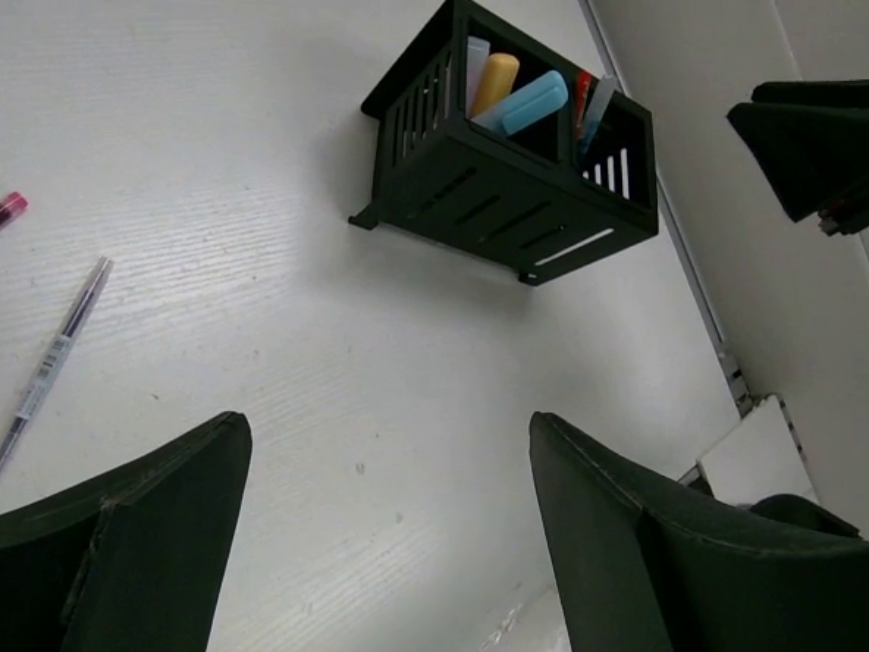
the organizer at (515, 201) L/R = Right
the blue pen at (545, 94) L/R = Right
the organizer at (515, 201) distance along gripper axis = 24 centimetres
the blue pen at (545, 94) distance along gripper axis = 27 centimetres
